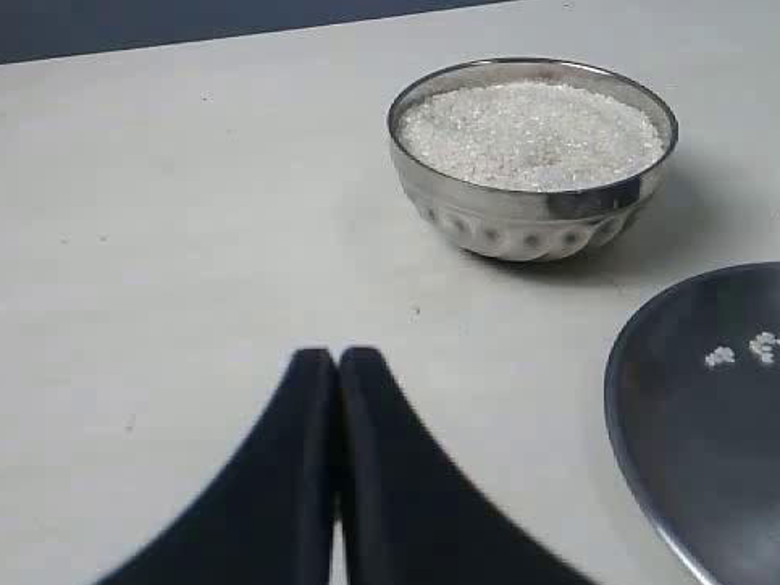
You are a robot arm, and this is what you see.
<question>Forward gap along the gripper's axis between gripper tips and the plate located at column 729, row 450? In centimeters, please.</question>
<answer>Approx. 15.0 cm.</answer>
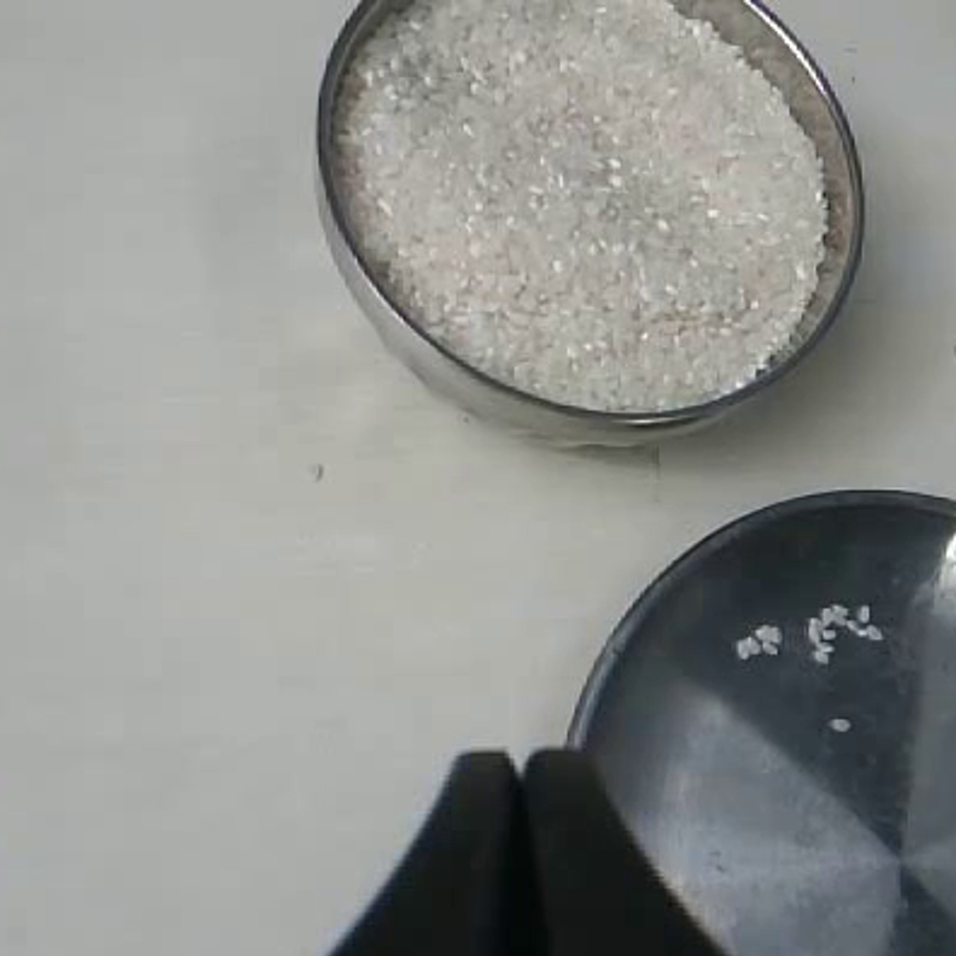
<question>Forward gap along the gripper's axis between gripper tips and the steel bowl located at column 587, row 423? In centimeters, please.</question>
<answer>Approx. 15.9 cm.</answer>
